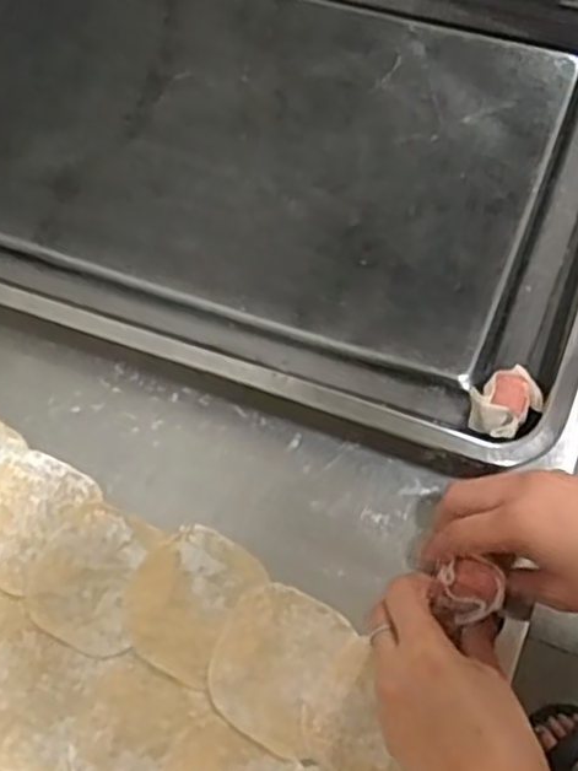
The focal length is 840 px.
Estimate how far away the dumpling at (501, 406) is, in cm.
48.8
